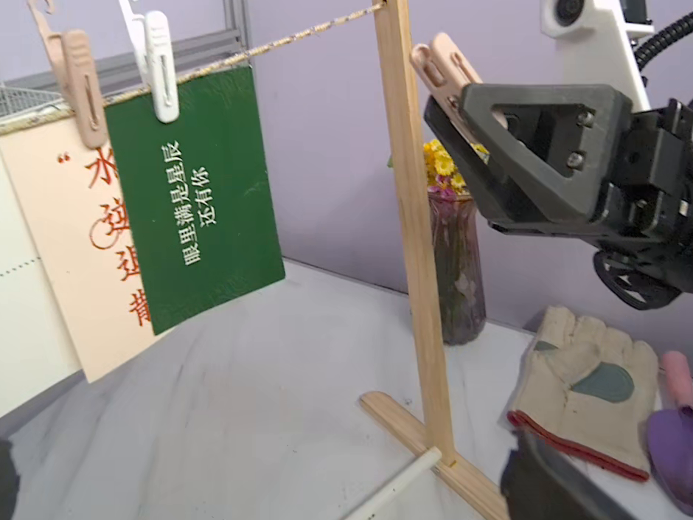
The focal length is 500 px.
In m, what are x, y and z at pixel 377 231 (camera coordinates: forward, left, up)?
(0.904, -0.048, 0.051)

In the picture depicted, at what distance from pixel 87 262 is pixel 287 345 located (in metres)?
0.509

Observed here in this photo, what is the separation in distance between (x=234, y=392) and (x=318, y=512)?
0.192 meters

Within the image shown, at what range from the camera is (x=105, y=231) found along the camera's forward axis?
0.263 metres

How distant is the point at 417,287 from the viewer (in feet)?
1.604

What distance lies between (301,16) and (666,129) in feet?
2.136

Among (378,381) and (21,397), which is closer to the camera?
(21,397)

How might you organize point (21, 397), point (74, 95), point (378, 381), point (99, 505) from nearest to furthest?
point (74, 95), point (21, 397), point (99, 505), point (378, 381)

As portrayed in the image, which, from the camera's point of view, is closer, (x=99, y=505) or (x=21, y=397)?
(x=21, y=397)

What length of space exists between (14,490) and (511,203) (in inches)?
10.34

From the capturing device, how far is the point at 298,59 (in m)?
0.820

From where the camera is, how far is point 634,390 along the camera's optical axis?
67.2 cm

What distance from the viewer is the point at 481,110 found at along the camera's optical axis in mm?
244

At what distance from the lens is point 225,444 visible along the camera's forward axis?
1.992ft

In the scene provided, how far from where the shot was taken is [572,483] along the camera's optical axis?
0.094 meters

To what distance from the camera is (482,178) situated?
11.15 inches

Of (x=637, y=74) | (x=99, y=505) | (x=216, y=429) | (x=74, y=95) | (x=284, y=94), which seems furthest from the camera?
(x=284, y=94)

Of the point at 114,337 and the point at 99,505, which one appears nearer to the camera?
the point at 114,337

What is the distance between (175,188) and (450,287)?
19.72 inches

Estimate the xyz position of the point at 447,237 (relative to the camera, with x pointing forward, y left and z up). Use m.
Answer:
(0.698, -0.129, 0.032)

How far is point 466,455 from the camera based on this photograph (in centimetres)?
60.4

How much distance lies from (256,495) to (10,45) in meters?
0.553

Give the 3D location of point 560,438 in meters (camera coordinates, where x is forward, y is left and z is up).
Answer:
(0.613, -0.224, -0.174)
